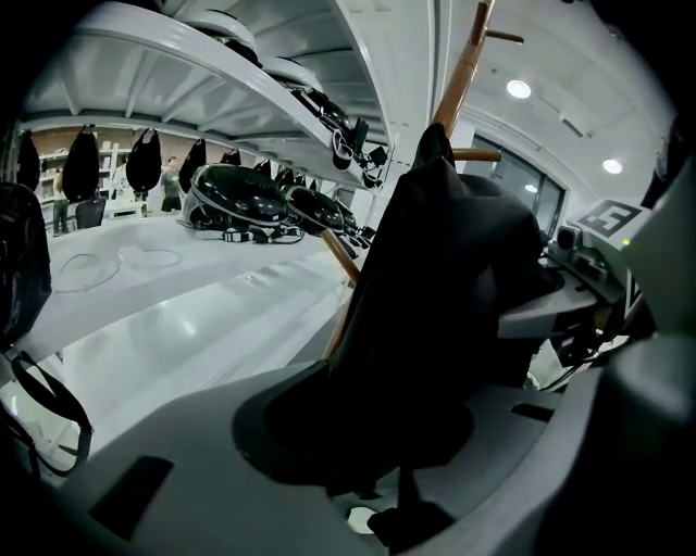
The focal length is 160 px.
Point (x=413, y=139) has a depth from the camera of 216.7 cm.
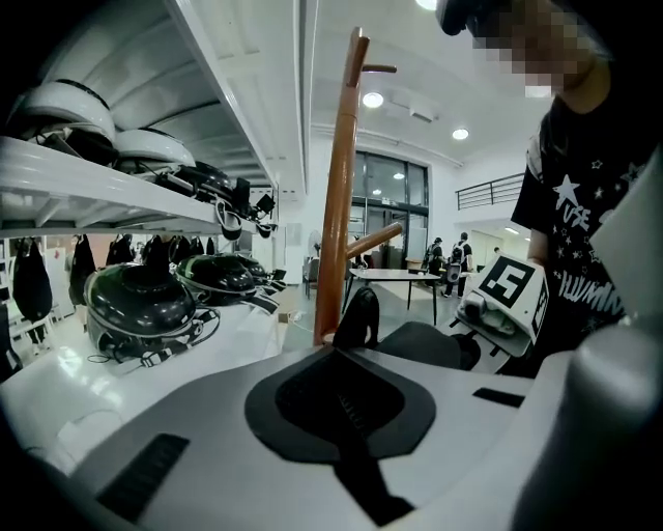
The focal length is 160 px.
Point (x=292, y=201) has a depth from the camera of 374.0 cm.
